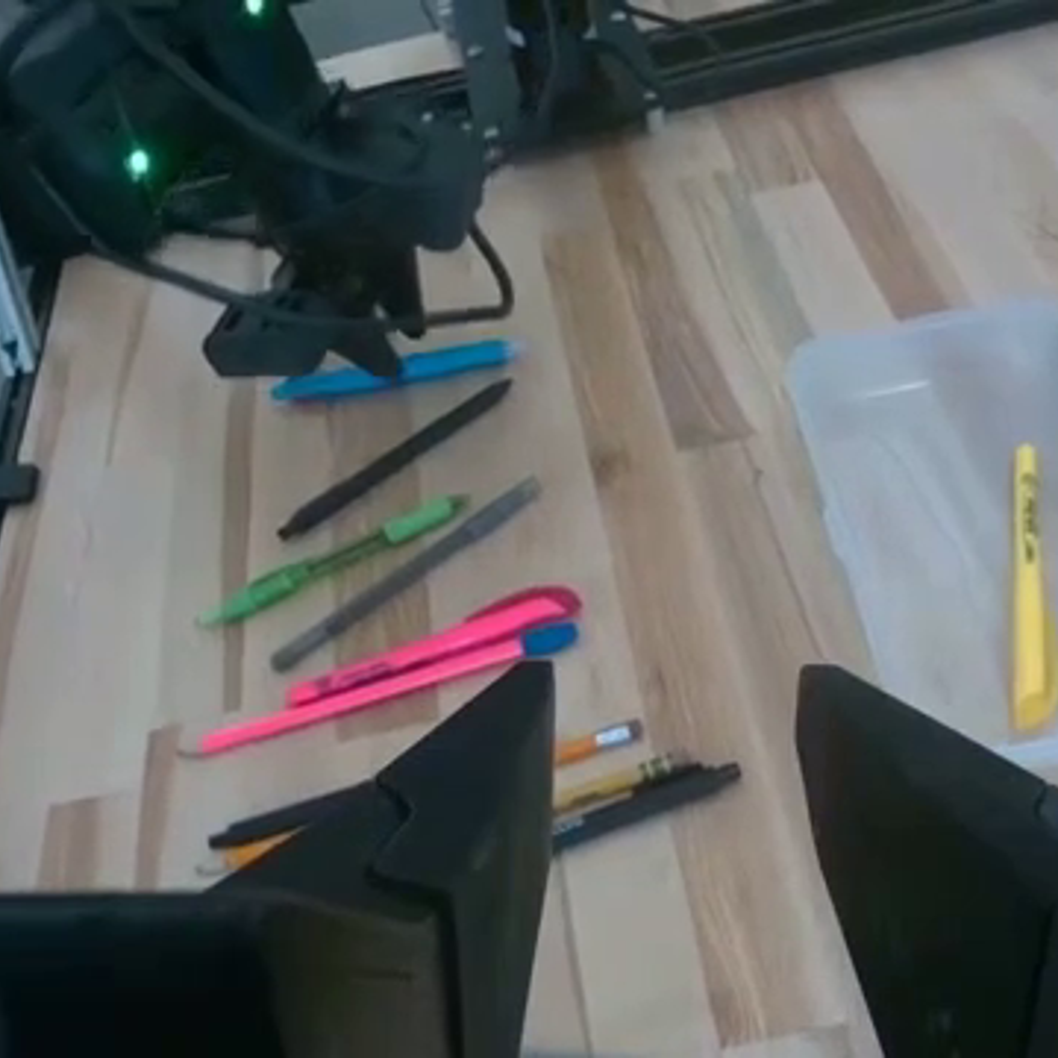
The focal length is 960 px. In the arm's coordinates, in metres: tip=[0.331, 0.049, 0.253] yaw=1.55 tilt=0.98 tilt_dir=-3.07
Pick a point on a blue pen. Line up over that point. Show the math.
Blue pen: at (483, 354)
Going straight down, the gripper lands at: (724, 1035)
Error right in the picture ≈ -0.107 m
Error up in the picture ≈ 0.338 m
Picture right, in the arm's axes = (cos(yaw), sin(yaw)) = (cos(1.55), sin(1.55)) = (0.021, 1.000)
Picture up, in the arm's axes = (-sin(yaw), cos(yaw)) = (-1.000, 0.021)
Move = error right × picture right + error up × picture up = -0.107 × (0.021, 1.000) + 0.338 × (-1.000, 0.021) = (-0.340, -0.100) m
New position = tip + move = (0.331, 0.049) + (-0.340, -0.100) = (-0.009, -0.051) m
Distance to move = √((-0.340)² + (-0.100)²) = 0.354 m
Lined up to begin with (within 0.02 m)? 0.354 ≥ 0.02, so no
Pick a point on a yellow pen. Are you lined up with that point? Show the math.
Yellow pen: at (1033, 621)
Going straight down, the gripper lands at: (724, 1035)
Error right in the picture ≈ 0.135 m
Error up in the picture ≈ 0.146 m
Picture right, in the arm's axes = (cos(yaw), sin(yaw)) = (cos(1.55), sin(1.55)) = (0.021, 1.000)
Picture up, in the arm's axes = (-sin(yaw), cos(yaw)) = (-1.000, 0.021)
Move = error right × picture right + error up × picture up = 0.135 × (0.021, 1.000) + 0.146 × (-1.000, 0.021) = (-0.143, 0.138) m
New position = tip + move = (0.331, 0.049) + (-0.143, 0.138) = (0.188, 0.187) m
Distance to move = √((-0.143)² + 0.138²) = 0.199 m
Lined up (within 0.02 m)? 0.199 ≥ 0.02, so no
